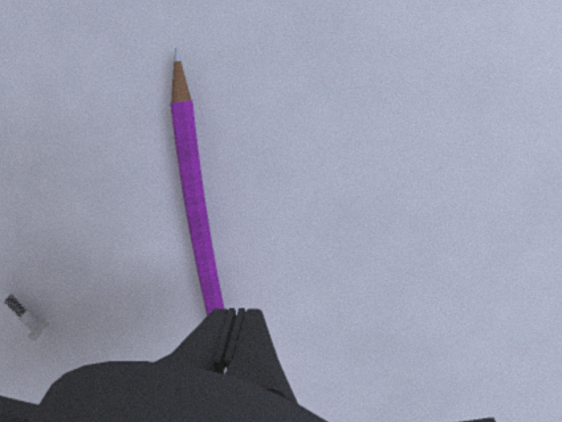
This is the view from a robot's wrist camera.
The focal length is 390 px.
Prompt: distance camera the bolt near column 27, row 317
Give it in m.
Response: approximately 0.18 m

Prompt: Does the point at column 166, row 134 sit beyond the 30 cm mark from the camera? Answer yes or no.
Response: no

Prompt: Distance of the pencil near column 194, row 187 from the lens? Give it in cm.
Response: approximately 15 cm

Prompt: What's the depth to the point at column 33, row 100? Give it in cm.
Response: approximately 15 cm

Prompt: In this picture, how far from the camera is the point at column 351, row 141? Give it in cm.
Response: approximately 15 cm

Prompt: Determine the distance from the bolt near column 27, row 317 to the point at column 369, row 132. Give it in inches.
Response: approximately 8 in

